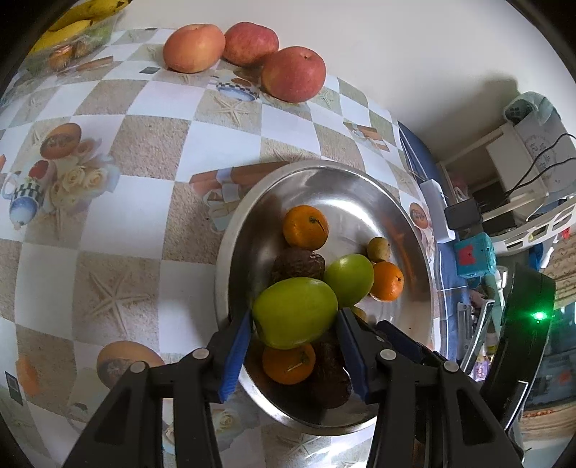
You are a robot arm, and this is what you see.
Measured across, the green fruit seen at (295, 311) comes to 45mm.
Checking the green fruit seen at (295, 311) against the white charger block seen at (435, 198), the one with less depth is the green fruit.
